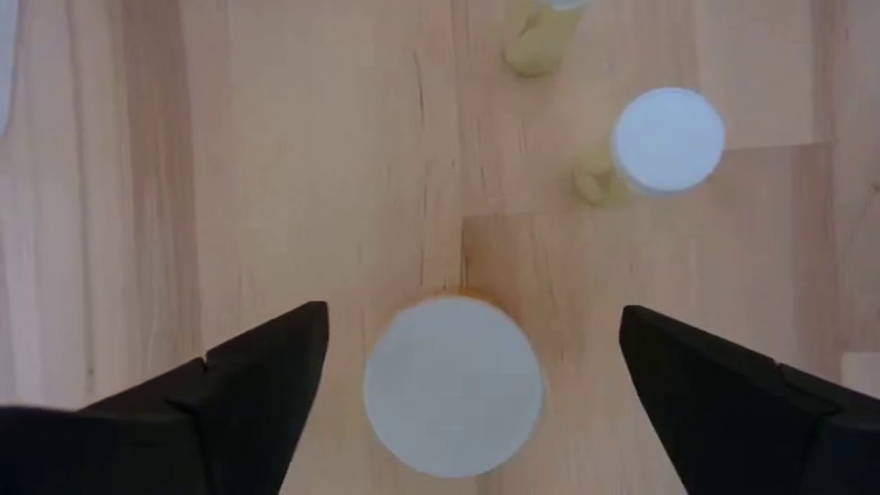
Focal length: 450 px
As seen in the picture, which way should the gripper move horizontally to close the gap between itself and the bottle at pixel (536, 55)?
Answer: Right.
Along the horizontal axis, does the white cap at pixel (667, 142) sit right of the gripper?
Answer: Yes.
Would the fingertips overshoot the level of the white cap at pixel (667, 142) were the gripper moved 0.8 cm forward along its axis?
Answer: No.
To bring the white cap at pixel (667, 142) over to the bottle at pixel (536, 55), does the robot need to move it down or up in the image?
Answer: Up.
